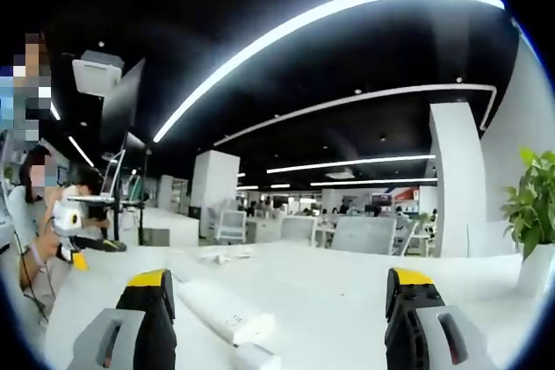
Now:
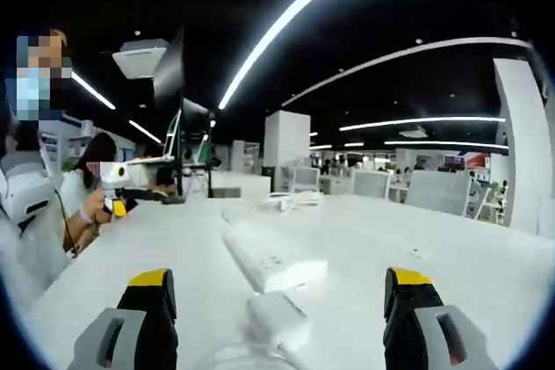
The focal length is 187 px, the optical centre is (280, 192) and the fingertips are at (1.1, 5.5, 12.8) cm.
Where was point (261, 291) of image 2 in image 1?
[232, 343]
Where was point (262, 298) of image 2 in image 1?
[242, 349]
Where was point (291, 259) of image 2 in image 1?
[249, 317]
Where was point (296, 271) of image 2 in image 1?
[254, 325]
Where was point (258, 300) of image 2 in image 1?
[240, 350]
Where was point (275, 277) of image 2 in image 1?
[240, 331]
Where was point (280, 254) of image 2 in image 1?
[238, 312]
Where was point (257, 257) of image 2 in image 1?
[221, 317]
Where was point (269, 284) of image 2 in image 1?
[236, 337]
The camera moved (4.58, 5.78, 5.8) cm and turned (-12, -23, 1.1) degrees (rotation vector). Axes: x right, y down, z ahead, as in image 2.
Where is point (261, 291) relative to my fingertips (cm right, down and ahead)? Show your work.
Match in image 1: (232, 343)
Lens distortion: too large to triangulate
Depth ≈ 19.4 cm
Right of the camera ≈ -2.2 cm
Down from the camera ≈ 11.5 cm
Offset = (right, down, depth) − fingertips = (-2.2, 11.5, 19.4) − (1.1, 5.5, 12.8) = (-3.3, 6.0, 6.6) cm
Would the fingertips close on that exact spot? no
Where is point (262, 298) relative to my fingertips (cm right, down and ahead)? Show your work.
Match in image 1: (242, 349)
Lens distortion: too large to triangulate
Depth ≈ 13.5 cm
Right of the camera ≈ -1.5 cm
Down from the camera ≈ 8.7 cm
Offset = (right, down, depth) − fingertips = (-1.5, 8.7, 13.5) − (1.1, 5.5, 12.8) = (-2.6, 3.2, 0.7) cm
Would the fingertips close on that exact spot? no
